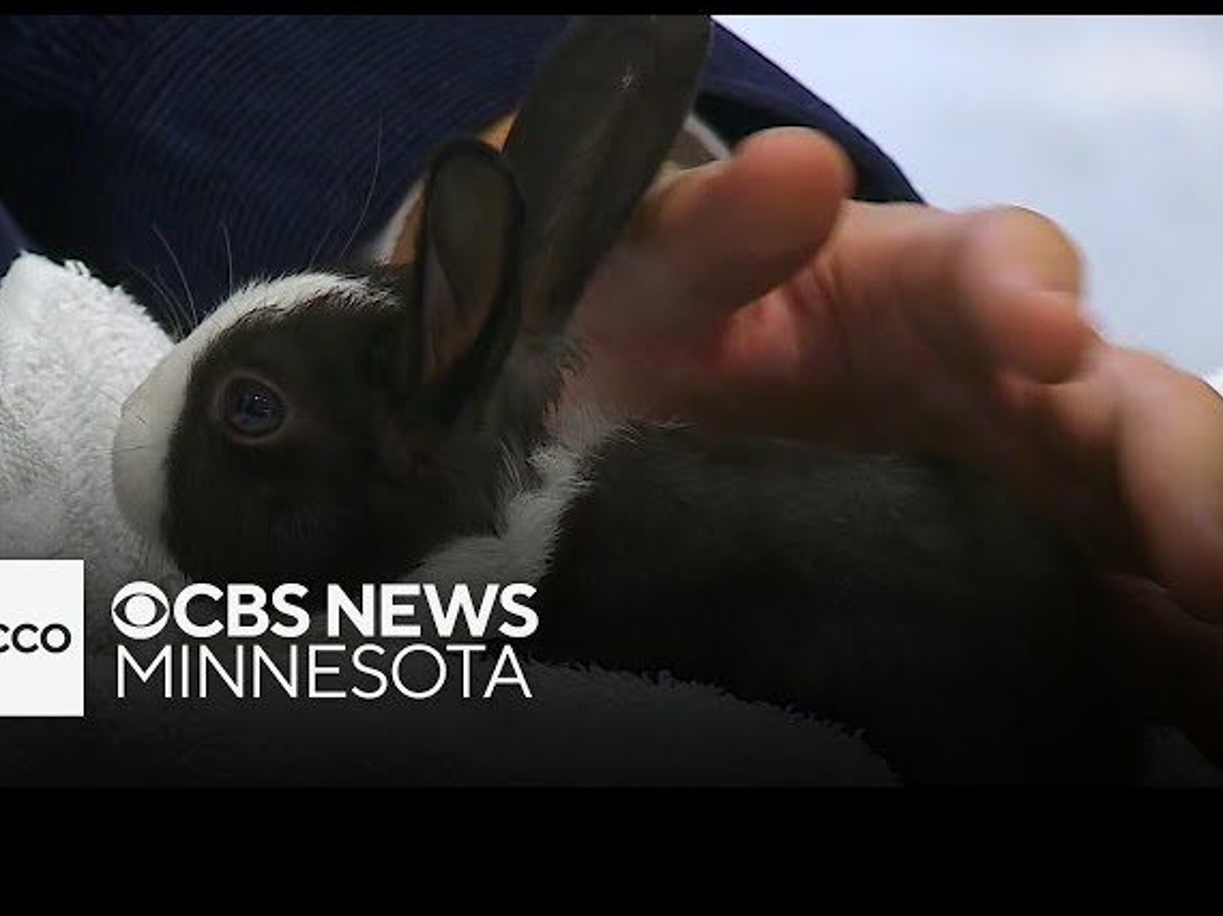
[request] So how far away from us is the rabbit at column 612, row 496 in this picture (centimetres)? Tell me briefly.
[reply] The range from the camera to the rabbit at column 612, row 496 is 40.6cm.
